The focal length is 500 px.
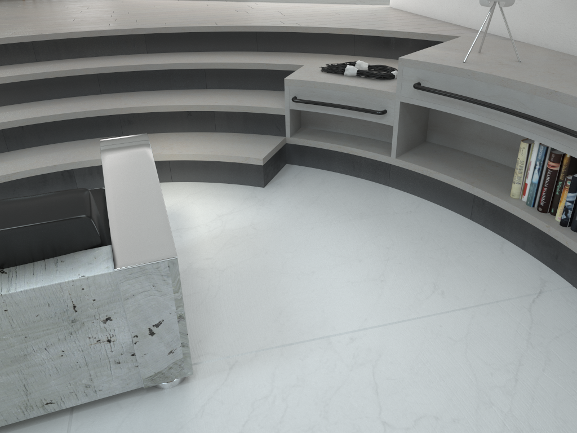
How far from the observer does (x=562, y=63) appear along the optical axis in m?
2.23

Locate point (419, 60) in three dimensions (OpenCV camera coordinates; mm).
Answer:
(617, -666, 2354)

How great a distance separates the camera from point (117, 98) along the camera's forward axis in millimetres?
3152

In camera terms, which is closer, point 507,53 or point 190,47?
point 507,53

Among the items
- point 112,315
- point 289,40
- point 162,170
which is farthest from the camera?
point 289,40

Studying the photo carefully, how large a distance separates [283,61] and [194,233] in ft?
4.58

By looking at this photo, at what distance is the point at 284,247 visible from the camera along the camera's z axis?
2219 millimetres

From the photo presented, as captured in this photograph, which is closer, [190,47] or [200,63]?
[200,63]

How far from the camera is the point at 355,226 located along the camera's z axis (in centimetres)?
236

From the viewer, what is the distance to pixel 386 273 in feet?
6.68

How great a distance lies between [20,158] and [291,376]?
2066 mm

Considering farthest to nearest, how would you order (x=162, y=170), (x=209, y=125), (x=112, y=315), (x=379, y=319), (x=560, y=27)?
(x=209, y=125) → (x=162, y=170) → (x=560, y=27) → (x=379, y=319) → (x=112, y=315)

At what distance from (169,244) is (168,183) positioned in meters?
1.64

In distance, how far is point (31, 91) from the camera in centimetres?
309

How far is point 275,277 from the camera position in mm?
2029

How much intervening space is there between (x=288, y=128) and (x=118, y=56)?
55.6 inches

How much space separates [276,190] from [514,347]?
144cm

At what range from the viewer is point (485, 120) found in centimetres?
217

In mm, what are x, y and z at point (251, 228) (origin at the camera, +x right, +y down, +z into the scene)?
(-178, 126, 2379)

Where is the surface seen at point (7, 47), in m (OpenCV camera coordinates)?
(-1.83, -1.00, 3.24)

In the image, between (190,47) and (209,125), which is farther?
(190,47)

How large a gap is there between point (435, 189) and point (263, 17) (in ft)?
6.60

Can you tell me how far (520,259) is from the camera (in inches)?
82.6
